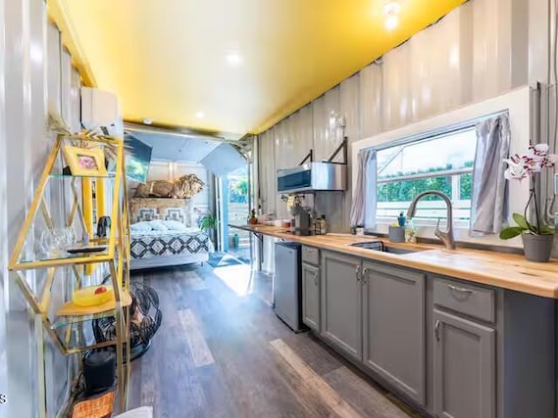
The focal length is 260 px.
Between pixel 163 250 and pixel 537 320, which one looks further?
pixel 163 250

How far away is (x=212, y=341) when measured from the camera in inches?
98.7

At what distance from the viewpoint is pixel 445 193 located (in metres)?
2.09

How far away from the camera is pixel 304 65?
2642 mm

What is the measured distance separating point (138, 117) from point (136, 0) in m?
2.70

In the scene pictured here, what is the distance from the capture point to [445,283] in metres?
1.33

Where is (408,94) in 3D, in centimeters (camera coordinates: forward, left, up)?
(222, -111, 98)

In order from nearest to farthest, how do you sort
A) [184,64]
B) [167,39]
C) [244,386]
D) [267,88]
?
[244,386], [167,39], [184,64], [267,88]

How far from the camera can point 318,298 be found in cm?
238

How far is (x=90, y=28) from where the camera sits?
82.9 inches

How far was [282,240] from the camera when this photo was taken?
3.11 m

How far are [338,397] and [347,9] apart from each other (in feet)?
8.73

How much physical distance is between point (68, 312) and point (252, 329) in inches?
66.5

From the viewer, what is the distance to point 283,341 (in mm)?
2466

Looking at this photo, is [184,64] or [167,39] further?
[184,64]

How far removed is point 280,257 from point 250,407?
1.44m

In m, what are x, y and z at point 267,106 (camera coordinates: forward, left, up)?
(3.74, 0.16, 1.46)

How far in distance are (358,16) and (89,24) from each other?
2.03m

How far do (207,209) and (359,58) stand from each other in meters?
6.67

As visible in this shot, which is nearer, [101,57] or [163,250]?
[101,57]

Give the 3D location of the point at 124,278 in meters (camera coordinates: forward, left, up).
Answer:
(2.14, 1.23, -0.56)

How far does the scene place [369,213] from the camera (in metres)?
2.61

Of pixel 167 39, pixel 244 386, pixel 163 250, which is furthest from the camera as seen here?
pixel 163 250
